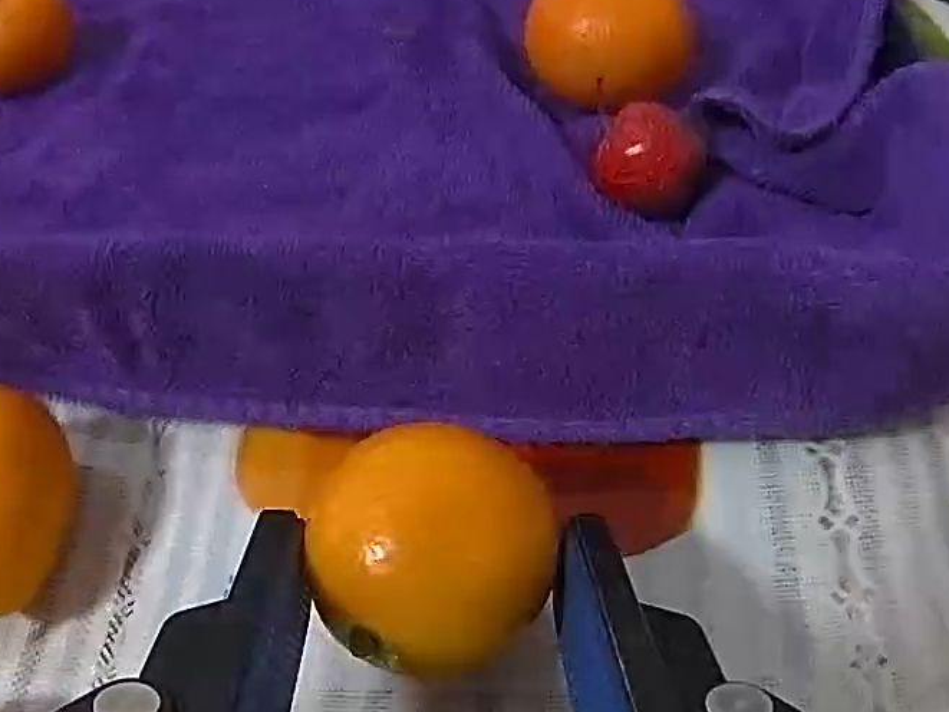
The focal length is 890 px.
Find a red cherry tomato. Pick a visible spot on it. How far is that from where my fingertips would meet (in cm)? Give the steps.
Where the fingertips would meet: pixel (438, 557), depth ≈ 12.9 cm
Red cherry tomato: pixel (649, 157), depth ≈ 16.7 cm
Forward = object depth − fingertip depth = 16.7 − 12.9 = 3.8 cm
Right of the fingertips ≈ 4.1 cm
Down from the fingertips ≈ -6.7 cm
Straight-line distance = √(forward² + right² + down²) = √(3.8² + 4.1² + (-6.7)²) = 8.7 cm
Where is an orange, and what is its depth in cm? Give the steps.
Location: (431, 554)
Opposite edges: (325, 481), (542, 604)
Span in the image = √((542 − 325)² + (604 − 481)²) = 249 px
Actual span ≈ 3.2 cm
Distance = focal length × actual span ÷ span in the image = 890 × 3.2 ÷ 249 = 11.4 cm
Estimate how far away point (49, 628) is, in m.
0.139
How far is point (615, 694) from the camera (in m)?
0.083
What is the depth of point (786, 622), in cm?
12.3
